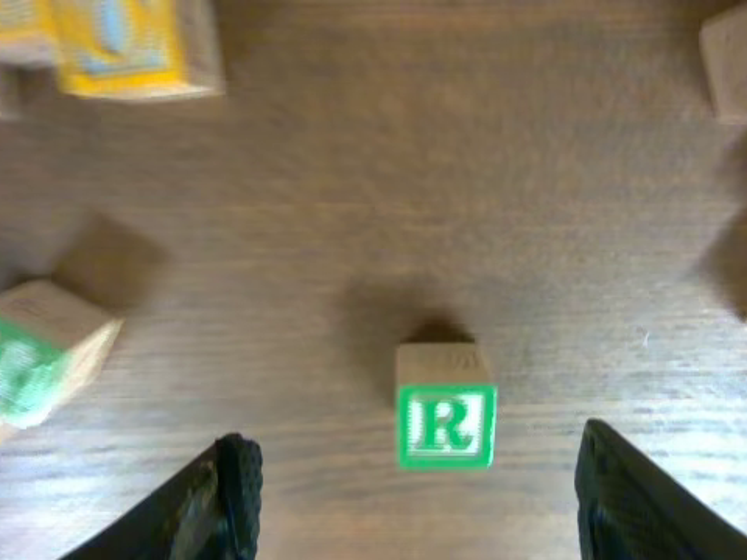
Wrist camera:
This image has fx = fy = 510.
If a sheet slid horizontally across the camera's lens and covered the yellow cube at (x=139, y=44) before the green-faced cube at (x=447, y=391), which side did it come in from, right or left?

Left.

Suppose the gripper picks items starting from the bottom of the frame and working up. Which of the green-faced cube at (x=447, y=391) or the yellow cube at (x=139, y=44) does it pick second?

The yellow cube.

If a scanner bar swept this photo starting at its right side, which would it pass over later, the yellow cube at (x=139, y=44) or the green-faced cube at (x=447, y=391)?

The yellow cube.

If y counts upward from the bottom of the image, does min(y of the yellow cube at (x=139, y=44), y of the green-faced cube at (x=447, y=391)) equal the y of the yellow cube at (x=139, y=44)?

No.

